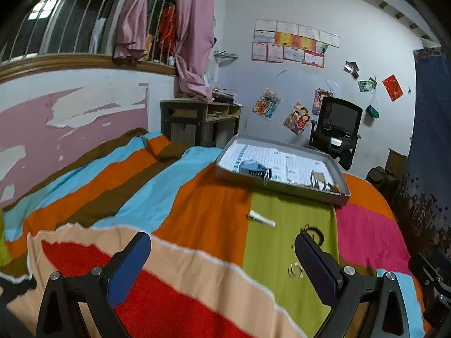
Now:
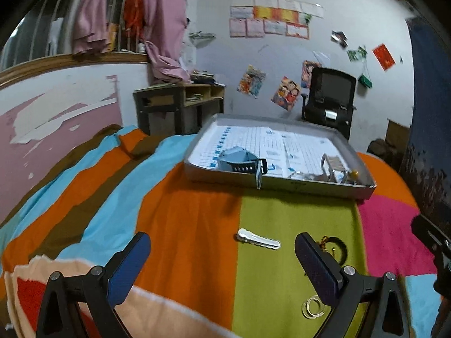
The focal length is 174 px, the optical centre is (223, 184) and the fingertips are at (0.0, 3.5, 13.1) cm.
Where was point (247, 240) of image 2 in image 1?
[254, 219]
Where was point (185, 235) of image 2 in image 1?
[212, 212]
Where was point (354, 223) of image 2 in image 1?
[331, 220]
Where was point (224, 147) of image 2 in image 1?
[242, 159]
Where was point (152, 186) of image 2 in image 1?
[186, 181]
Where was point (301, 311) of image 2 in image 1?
[288, 272]
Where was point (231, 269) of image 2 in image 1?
[243, 235]
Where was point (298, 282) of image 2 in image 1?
[286, 251]
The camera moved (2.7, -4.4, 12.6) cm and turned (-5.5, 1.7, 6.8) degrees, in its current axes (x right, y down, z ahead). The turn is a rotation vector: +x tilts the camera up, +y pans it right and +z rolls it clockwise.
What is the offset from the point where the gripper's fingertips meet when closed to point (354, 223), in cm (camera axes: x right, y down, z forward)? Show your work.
Same point in image 1: (331, 220)
Lens distortion: too large to triangulate
Estimated depth ≈ 22.5 cm
Right of the camera ≈ 21.8 cm
Down from the camera ≈ 6.5 cm
From the fingertips = (right, down, depth) − fingertips = (21.8, 6.5, 22.5) − (0.0, 3.5, 13.1) = (21.8, 3.0, 9.4) cm
Would closing now pinch that exact spot? no
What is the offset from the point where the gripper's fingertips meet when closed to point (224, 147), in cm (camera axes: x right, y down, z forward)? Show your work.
Same point in image 1: (242, 159)
Lens distortion: small
Without the rotation = (242, 159) rotated by (5.5, -1.7, -6.8) degrees = (233, 140)
Shift in x = 233 − 224 = 9 px, too small to triangulate
Estimated depth ≈ 35.1 cm
Right of the camera ≈ 0.1 cm
Down from the camera ≈ -7.6 cm
From the fingertips = (right, down, depth) − fingertips = (0.1, -7.6, 35.1) − (0.0, 3.5, 13.1) = (0.1, -11.1, 22.0) cm
Would closing now pinch that exact spot? no
